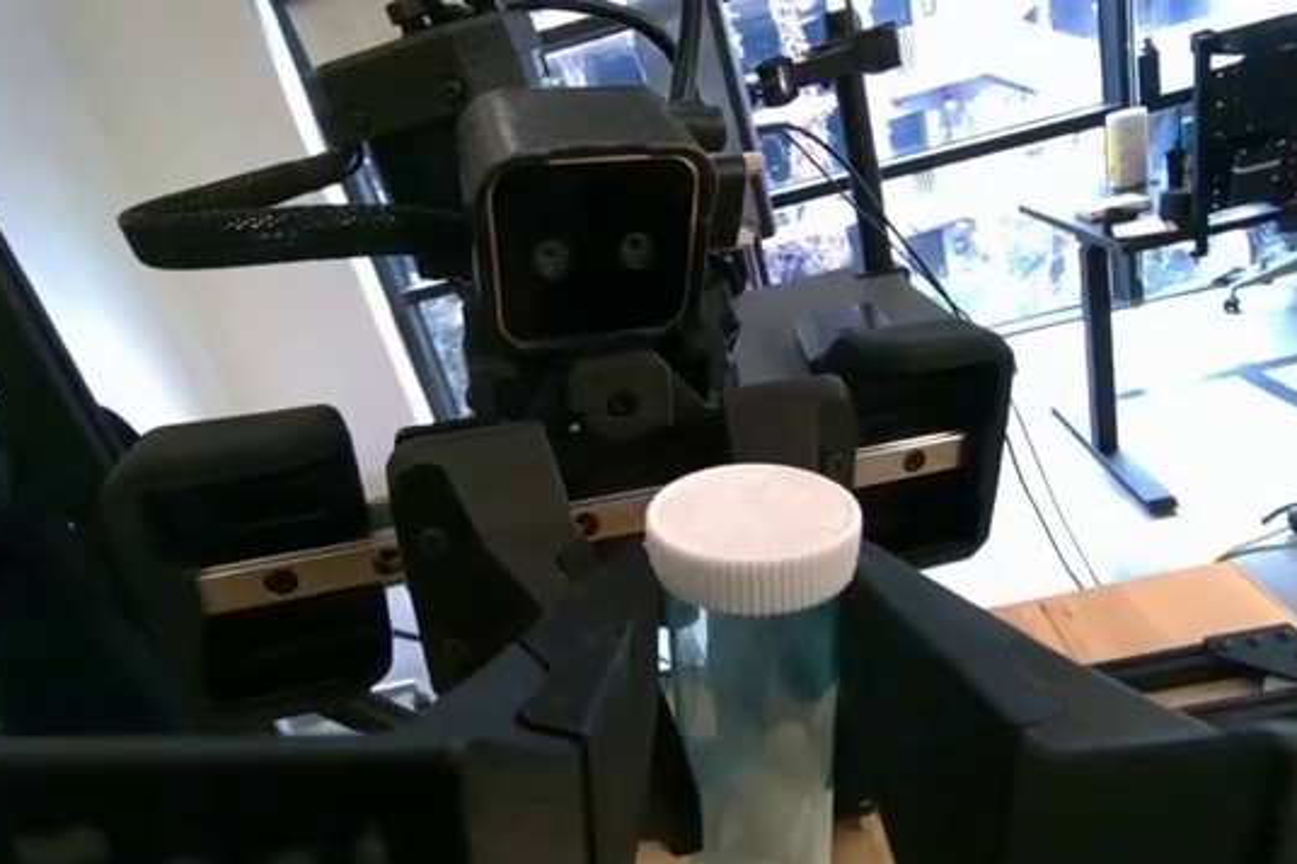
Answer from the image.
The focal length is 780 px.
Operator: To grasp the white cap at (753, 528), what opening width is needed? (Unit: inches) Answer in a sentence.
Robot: The estimated width of the white cap at (753, 528) is 1 inch.
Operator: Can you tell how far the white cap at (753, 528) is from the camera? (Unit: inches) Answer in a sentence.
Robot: The distance from the camera to the white cap at (753, 528) is 4 inches.
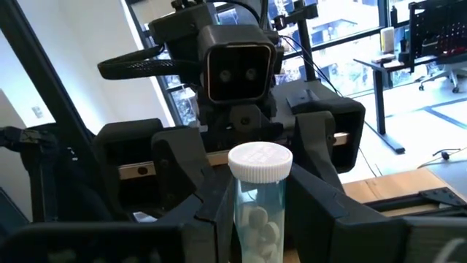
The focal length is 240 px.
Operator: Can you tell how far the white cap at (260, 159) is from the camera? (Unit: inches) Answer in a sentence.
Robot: The distance from the camera to the white cap at (260, 159) is 4 inches.
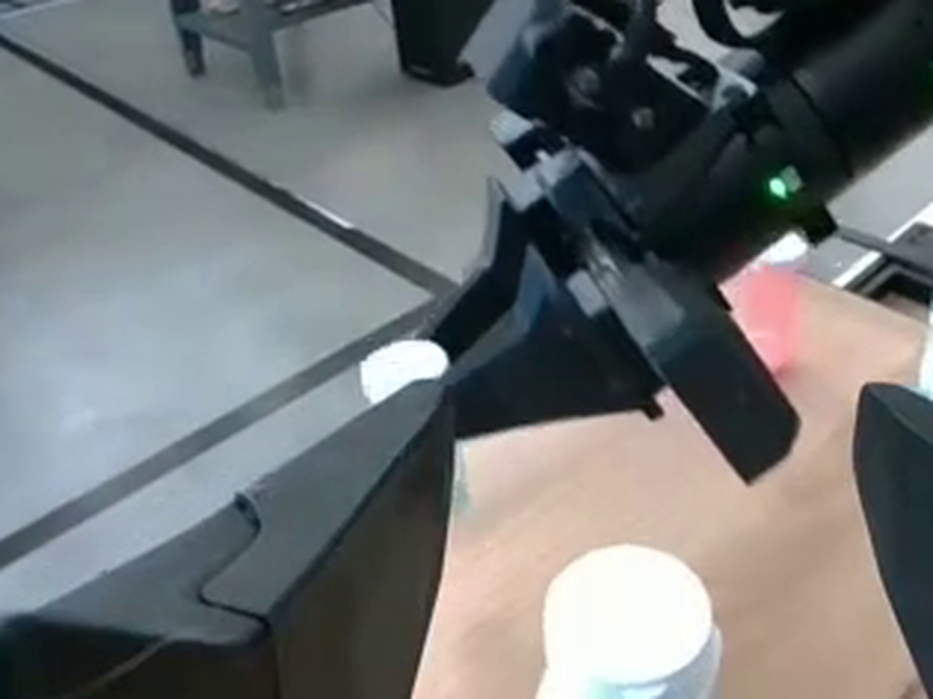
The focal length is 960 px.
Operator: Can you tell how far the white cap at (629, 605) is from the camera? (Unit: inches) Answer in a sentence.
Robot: The distance from the camera to the white cap at (629, 605) is 9 inches.
